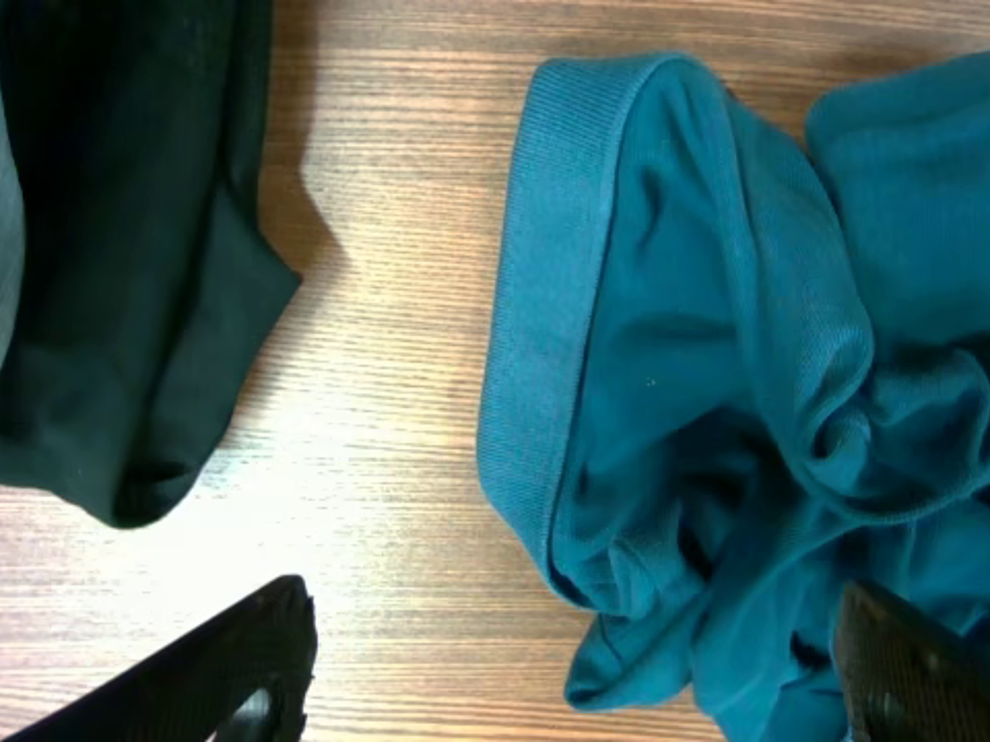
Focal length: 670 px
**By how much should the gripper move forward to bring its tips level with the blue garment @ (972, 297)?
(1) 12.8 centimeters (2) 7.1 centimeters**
1

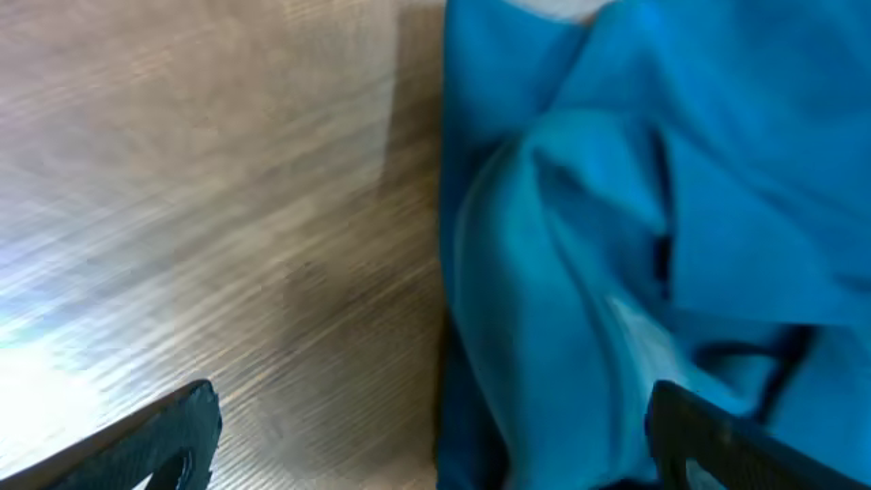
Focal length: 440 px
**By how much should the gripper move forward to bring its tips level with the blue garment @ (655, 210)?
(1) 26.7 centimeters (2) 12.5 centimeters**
2

